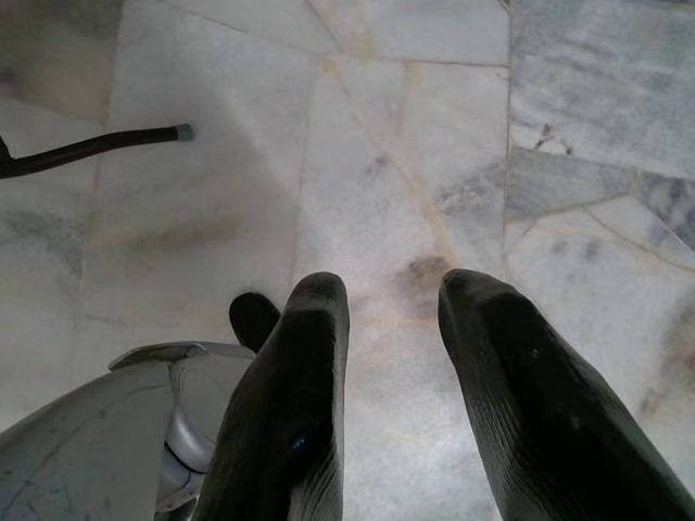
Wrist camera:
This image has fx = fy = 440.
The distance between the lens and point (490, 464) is 7.3 centimeters.
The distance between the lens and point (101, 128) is 71.6 centimeters.
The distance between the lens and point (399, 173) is 69.5 centimeters.
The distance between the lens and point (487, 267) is 68.1 centimeters.
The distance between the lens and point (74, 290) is 67.5 centimeters.
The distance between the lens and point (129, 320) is 66.9 centimeters.
